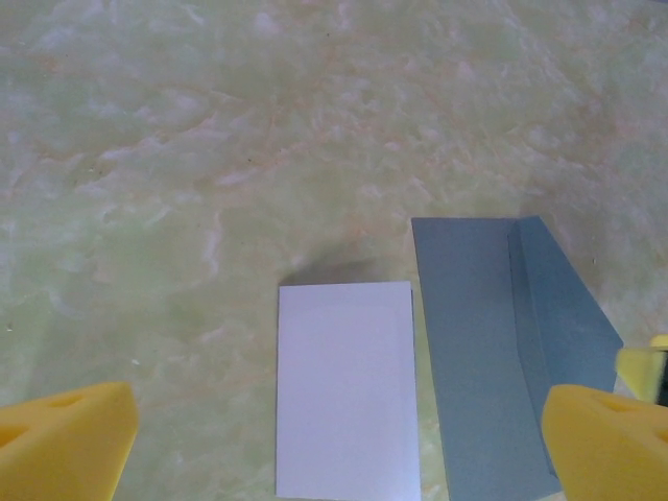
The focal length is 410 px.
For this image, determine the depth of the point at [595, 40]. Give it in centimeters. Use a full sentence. The distance from the camera to the point at [595, 40] is 46.5 centimeters.
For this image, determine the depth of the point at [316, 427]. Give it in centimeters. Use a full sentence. The distance from the camera to the point at [316, 427] is 24.9 centimeters.
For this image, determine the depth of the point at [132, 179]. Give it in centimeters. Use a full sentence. The distance from the camera to the point at [132, 179] is 25.2 centimeters.
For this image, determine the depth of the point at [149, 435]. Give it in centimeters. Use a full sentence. The distance from the camera to the point at [149, 435] is 22.6 centimeters.
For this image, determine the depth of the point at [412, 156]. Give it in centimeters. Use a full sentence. The distance from the camera to the point at [412, 156] is 33.4 centimeters.
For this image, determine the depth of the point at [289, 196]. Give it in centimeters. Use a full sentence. The distance from the camera to the point at [289, 196] is 28.7 centimeters.
